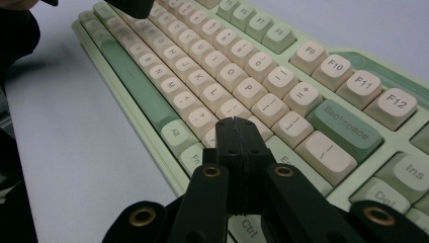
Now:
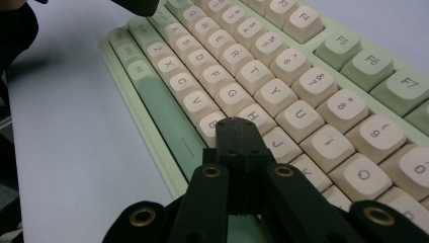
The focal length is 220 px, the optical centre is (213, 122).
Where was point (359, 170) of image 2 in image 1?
[228, 70]
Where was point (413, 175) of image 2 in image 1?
[254, 67]
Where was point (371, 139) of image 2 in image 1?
[237, 52]
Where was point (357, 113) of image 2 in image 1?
[231, 40]
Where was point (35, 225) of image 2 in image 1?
[28, 146]
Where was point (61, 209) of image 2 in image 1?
[46, 134]
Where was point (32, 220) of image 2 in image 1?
[25, 143]
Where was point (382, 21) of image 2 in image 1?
out of view
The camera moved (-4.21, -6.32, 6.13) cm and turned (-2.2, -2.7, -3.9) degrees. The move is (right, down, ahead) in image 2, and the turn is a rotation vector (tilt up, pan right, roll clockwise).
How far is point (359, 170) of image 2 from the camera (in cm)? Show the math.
In image 1: (228, 70)
Lens distortion: small
Without the rotation = (228, 70) rotated by (2.2, 2.7, 3.9) degrees = (243, 62)
Parallax in x = 243 - 359 = -116 px
Pixels from centre = 243 - 213 = 30 px
Depth = (focal length * move right - pixels from centre * move ahead) / parallax = (220 * (-4.21) - 30 * 6.13) / (-116) = (-926.2 - 183.9) / (-116) = -1110.1 / (-116) = 9.6 cm
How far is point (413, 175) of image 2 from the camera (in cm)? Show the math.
In image 1: (254, 67)
Lens distortion: small
Without the rotation = (254, 67) rotated by (2.2, 2.7, 3.9) degrees = (269, 61)
Parallax in x = 269 - 413 = -144 px
Pixels from centre = 269 - 213 = 56 px
Depth = (focal length * move right - pixels from centre * move ahead) / parallax = (220 * (-4.21) - 56 * 6.13) / (-144) = (-926.2 - 343.28) / (-144) = -1269.48 / (-144) = 8.8 cm
